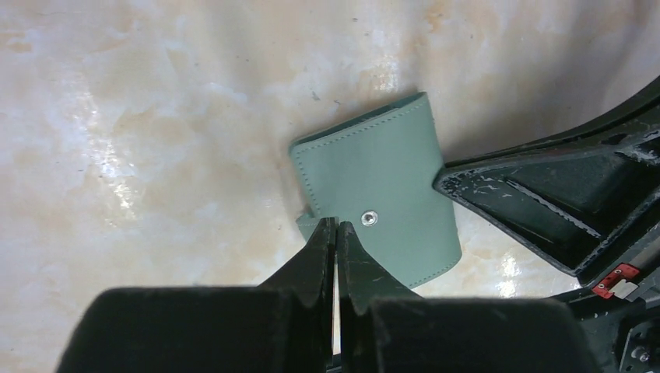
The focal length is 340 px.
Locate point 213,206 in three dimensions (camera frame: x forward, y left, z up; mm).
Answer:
(179, 65, -11)

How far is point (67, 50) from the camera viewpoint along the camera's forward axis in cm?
14.0

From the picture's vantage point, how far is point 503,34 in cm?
17.7

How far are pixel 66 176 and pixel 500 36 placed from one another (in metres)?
0.229

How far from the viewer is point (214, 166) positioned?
0.561 ft

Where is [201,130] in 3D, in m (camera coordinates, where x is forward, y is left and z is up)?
(0.163, 0.065, 0.028)

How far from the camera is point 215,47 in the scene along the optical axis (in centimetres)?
15.1

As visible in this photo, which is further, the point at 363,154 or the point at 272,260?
the point at 272,260

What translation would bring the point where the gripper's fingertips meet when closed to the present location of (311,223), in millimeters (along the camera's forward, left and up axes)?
(37, 13, -1)

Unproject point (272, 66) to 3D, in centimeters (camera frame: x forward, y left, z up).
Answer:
(15.9, 3.0, 5.7)

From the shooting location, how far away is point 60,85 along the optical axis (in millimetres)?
144

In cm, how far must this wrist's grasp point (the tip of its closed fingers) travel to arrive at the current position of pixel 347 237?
3.1

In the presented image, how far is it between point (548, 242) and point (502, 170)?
4.4cm

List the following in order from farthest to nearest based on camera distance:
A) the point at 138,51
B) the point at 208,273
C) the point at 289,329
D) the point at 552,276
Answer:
the point at 552,276
the point at 208,273
the point at 138,51
the point at 289,329

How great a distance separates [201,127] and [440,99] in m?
0.125

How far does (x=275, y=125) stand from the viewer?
0.170 metres

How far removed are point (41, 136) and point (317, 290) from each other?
156 millimetres

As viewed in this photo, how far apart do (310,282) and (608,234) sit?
0.474 feet

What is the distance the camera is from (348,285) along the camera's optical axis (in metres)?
0.078

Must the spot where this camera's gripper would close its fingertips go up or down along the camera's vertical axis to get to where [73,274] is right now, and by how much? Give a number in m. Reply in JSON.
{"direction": "down", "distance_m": 0.028}

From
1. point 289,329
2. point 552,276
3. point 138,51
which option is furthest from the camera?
point 552,276

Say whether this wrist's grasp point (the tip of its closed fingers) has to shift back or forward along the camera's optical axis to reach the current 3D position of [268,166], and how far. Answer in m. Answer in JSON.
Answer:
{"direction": "forward", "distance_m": 0.028}

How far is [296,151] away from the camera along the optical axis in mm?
171

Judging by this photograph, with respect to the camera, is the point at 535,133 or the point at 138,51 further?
the point at 535,133

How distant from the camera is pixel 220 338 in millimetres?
30

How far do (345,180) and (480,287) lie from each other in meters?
0.142

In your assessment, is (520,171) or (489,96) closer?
(520,171)
